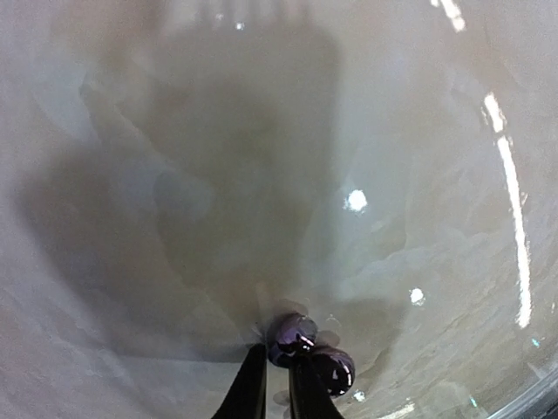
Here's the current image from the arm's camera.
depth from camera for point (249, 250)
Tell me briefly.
Roughly 3.0 inches.
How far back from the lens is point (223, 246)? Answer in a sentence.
The depth is 2.9 inches.
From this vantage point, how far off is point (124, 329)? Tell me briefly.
Around 3.4 inches.
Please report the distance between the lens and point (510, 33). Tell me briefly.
Around 2.2 inches.
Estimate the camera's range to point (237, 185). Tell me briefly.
Roughly 2.7 inches.
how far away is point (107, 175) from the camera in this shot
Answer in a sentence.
I'd estimate 2.5 inches.
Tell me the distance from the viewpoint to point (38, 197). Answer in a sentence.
I'd say 2.5 inches.
